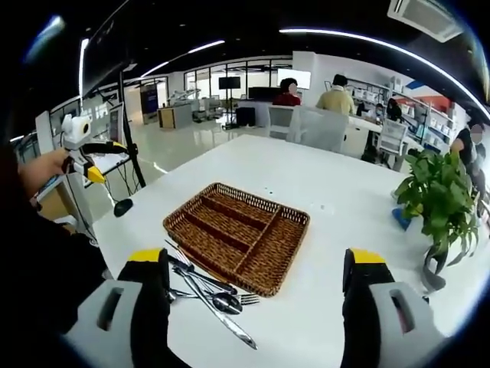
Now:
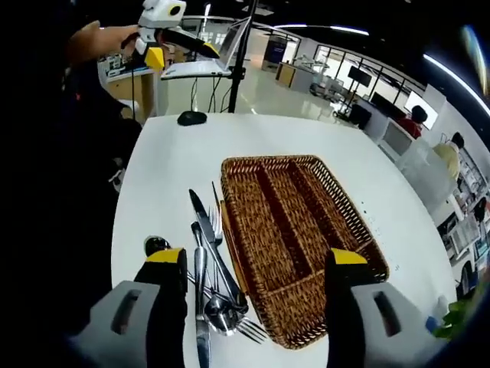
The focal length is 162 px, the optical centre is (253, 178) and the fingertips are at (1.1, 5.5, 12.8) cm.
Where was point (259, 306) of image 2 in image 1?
[239, 283]
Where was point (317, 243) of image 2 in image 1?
[247, 231]
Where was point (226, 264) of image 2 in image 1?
[205, 275]
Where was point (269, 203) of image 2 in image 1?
[204, 229]
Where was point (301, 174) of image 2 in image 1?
[211, 200]
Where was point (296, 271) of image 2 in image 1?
[245, 253]
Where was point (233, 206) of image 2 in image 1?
[186, 243]
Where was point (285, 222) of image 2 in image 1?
[219, 233]
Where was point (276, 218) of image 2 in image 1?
[213, 235]
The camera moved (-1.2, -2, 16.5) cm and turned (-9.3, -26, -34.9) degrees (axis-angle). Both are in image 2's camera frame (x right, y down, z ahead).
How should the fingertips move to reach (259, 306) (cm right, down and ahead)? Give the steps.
In image 1: (239, 283)
Lens distortion: too large to triangulate
Depth by eye ≈ 17.6 cm
Right of the camera ≈ 0.9 cm
Down from the camera ≈ 18.0 cm
Offset = (right, down, depth) - fingertips = (0.9, 18.0, 17.6) - (1.1, 5.5, 12.8) = (-0.2, 12.5, 4.8) cm
If I closed now, would that point be between the fingertips? no
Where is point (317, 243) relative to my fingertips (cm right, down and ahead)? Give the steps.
In image 1: (247, 231)
Lens distortion: too large to triangulate
Depth by eye ≈ 27.9 cm
Right of the camera ≈ 12.4 cm
Down from the camera ≈ 12.5 cm
Offset = (right, down, depth) - fingertips = (12.4, 12.5, 27.9) - (1.1, 5.5, 12.8) = (11.3, 7.0, 15.1) cm
If I closed now, would that point be between the fingertips? no
